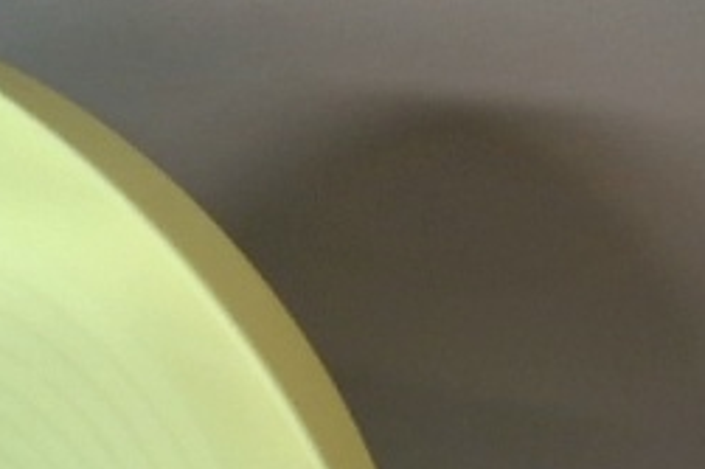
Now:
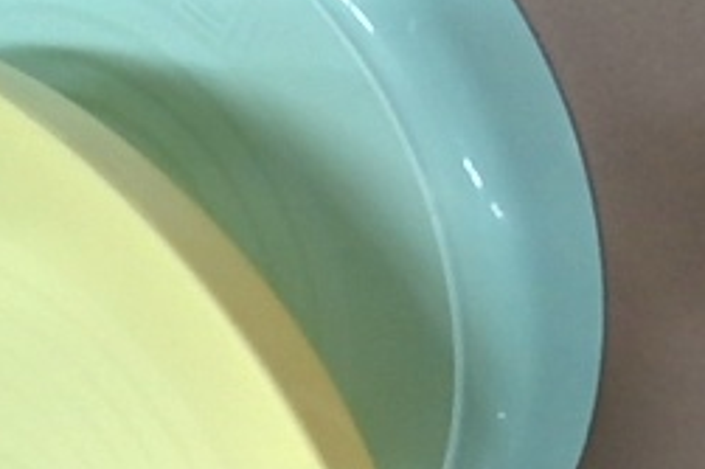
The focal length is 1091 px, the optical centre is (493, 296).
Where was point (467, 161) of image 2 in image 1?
hidden
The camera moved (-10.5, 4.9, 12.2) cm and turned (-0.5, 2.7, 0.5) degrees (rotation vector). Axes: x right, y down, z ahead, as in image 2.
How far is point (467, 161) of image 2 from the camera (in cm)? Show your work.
In image 1: hidden, so can't triangulate
Estimated depth ≈ 17.6 cm
